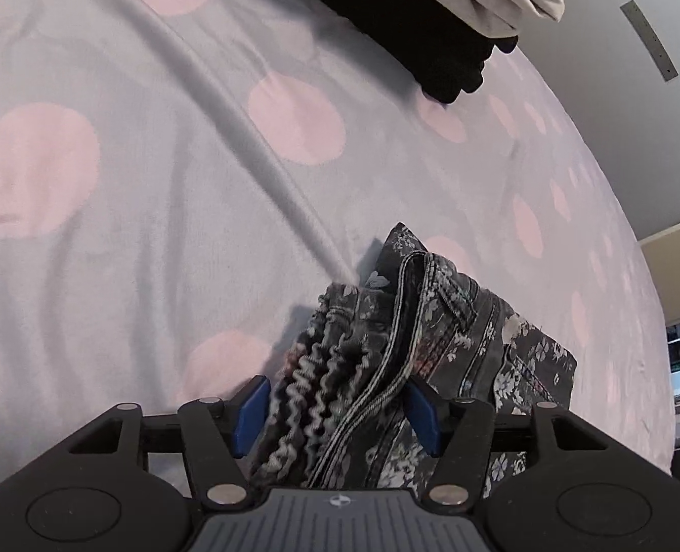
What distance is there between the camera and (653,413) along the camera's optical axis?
582 mm

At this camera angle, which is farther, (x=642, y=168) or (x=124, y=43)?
(x=642, y=168)

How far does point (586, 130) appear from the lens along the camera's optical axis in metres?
1.419

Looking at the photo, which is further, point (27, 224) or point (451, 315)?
point (451, 315)

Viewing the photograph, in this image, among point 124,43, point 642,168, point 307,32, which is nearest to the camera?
point 124,43

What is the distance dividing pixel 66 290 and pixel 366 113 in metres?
0.220

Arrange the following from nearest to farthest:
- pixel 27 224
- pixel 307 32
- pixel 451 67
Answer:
1. pixel 27 224
2. pixel 307 32
3. pixel 451 67

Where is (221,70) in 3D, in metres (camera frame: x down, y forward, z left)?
(-0.121, 0.190, 0.069)

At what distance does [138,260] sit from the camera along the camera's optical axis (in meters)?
0.134

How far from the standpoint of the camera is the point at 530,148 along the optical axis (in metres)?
0.458

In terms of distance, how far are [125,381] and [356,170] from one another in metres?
0.173

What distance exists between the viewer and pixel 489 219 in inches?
12.06

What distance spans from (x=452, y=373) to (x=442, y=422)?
78 mm

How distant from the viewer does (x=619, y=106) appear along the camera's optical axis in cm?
124.8

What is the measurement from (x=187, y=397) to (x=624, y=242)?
1.009 m

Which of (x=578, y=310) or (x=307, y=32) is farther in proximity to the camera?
(x=578, y=310)

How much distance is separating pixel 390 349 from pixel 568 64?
182.9 centimetres

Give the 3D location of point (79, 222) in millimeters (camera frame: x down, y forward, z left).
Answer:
(-23, 123, 103)

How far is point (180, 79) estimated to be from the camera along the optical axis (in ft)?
0.563

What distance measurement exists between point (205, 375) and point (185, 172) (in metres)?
0.091

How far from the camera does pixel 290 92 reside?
21.6 centimetres

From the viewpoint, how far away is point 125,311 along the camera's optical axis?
0.412 feet

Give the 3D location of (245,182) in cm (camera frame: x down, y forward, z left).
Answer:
(-4.6, 17.6, 4.6)
